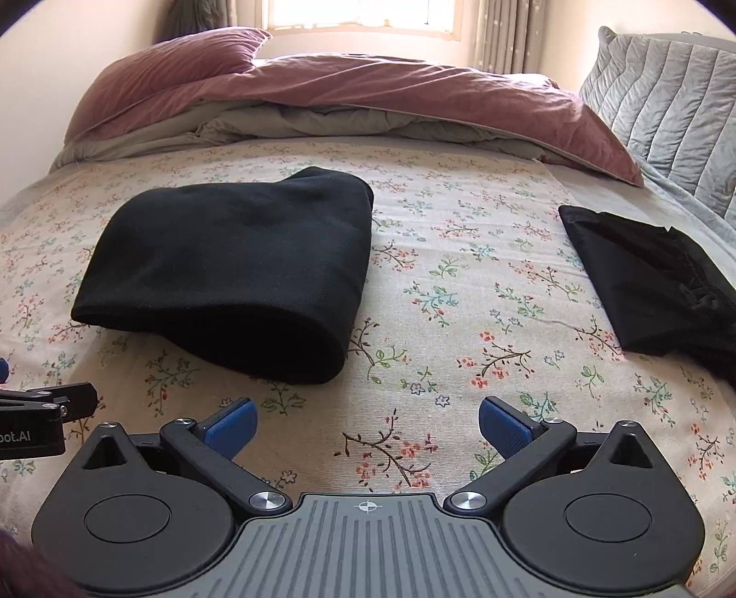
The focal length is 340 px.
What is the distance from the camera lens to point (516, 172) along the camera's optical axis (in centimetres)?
59.2

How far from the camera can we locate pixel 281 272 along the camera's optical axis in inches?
8.34

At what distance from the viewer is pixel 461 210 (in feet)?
1.42

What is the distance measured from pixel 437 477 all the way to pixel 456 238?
27.1 centimetres

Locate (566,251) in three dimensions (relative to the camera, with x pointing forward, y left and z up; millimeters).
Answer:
(375, -248, 84)

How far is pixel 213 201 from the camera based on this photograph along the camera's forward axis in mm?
271

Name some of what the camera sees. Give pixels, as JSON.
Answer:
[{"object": "grey quilted cushion", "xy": [667, 105]}]

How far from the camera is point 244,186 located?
301 mm

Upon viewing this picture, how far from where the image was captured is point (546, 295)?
30.0 centimetres

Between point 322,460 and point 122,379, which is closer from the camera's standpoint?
point 322,460

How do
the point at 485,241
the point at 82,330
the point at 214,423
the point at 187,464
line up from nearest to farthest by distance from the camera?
1. the point at 187,464
2. the point at 214,423
3. the point at 82,330
4. the point at 485,241

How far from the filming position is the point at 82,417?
13.1cm

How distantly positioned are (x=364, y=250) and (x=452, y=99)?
0.60 m

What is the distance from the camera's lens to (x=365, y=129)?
2.263ft

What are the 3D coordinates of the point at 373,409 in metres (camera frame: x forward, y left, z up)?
(0.204, -0.002, -0.055)

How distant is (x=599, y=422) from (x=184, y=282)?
0.30 m

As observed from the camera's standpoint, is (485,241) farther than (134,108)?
No

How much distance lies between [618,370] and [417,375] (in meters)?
0.18
